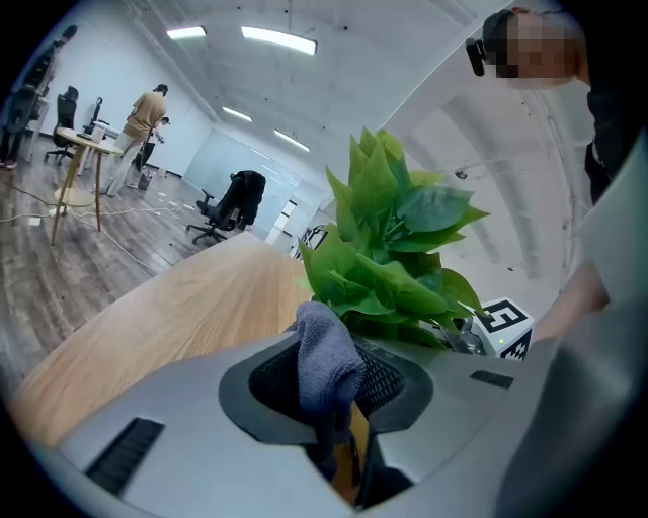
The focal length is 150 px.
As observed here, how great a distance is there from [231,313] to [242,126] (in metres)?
6.412

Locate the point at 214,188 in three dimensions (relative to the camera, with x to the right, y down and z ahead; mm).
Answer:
(-3788, -2404, 4380)

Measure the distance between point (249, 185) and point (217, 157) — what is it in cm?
455.3

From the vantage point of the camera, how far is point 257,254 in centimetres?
51.8

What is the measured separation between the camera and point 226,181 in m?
4.432

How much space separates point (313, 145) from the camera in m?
4.241

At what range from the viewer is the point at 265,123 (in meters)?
3.861

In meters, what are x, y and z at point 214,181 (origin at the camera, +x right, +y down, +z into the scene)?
(-3.772, -2.639, 4.302)

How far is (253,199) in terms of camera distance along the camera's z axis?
1799mm

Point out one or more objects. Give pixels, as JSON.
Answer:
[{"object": "grey-blue cloth", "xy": [322, 354]}]

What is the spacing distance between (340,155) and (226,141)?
4.041 m

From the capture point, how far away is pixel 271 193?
16.293 feet

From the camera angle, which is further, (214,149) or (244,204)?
(214,149)

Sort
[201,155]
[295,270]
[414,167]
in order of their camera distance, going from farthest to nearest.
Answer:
[201,155] > [414,167] > [295,270]

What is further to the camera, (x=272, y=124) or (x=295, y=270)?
(x=272, y=124)

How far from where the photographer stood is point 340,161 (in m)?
4.338

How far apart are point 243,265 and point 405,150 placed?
3.915 metres

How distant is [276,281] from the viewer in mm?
413
